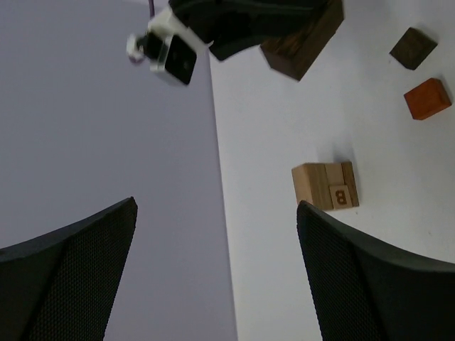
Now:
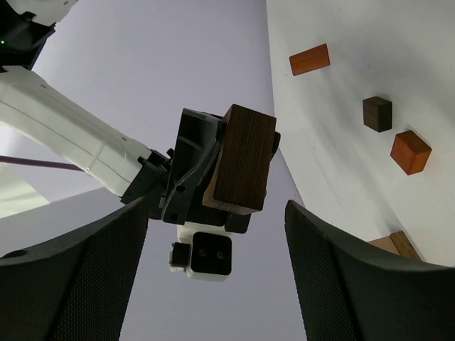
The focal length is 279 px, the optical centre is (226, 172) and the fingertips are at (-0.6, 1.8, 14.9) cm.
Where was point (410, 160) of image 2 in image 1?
[430, 107]
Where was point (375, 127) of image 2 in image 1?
[406, 62]
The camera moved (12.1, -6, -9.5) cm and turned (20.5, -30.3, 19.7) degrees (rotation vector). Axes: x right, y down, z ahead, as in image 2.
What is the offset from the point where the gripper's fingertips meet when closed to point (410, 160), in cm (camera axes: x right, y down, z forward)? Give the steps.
Match in image 1: (430, 107)
Lens distortion: small
Corrected for the turn = (430, 107) rotated by (-20.5, 30.3, -19.7) degrees = (737, 49)
Shift in x = 737 - 410 = 327 px
Pixels from centre = 737 - 226 = 511 px
Depth = (focal length * move right - pixels from centre * move ahead) / shift = (279 * 12.1 - 511 * (-9.5)) / 327 = (3375.9 - (-4854.5)) / 327 = 8230.4 / 327 = 25.2 cm
Right of the camera ≈ 16.8 cm
Down from the camera ≈ -1.1 cm
Offset = (right, down, depth) - fingertips = (16.8, -1.1, 25.2) - (-0.6, 1.8, 14.9) = (17.4, -2.9, 10.3) cm
Would the fingertips close on that exact spot? no
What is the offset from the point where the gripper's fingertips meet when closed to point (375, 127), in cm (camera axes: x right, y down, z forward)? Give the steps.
Match in image 1: (406, 62)
Lens distortion: small
Corrected for the turn = (406, 62) rotated by (-20.5, 30.3, -19.7) degrees = (619, 24)
Shift in x = 619 - 375 = 244 px
Pixels from centre = 619 - 226 = 393 px
Depth = (focal length * move right - pixels from centre * move ahead) / shift = (279 * 12.1 - 393 * (-9.5)) / 244 = (3375.9 - (-3733.5)) / 244 = 7109.4 / 244 = 29.1 cm
Right of the camera ≈ 15.7 cm
Down from the camera ≈ -4.7 cm
Offset = (right, down, depth) - fingertips = (15.7, -4.7, 29.1) - (-0.6, 1.8, 14.9) = (16.3, -6.5, 14.2) cm
Would the fingertips close on that exact spot? no
